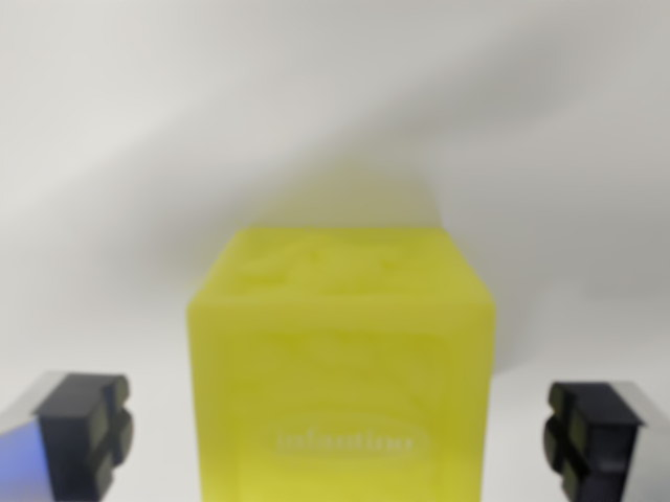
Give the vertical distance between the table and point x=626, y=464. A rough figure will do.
6cm.
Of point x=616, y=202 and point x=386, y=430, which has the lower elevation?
Point x=616, y=202.
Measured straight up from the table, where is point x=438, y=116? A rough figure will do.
0cm.
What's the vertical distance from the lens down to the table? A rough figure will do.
14cm.
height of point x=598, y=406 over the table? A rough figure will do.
5cm.
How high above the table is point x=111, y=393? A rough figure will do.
5cm.
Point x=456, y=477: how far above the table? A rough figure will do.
5cm.
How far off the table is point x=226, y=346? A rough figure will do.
5cm.
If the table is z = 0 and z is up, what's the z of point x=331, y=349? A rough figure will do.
5cm.
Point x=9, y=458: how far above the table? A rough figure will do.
7cm.
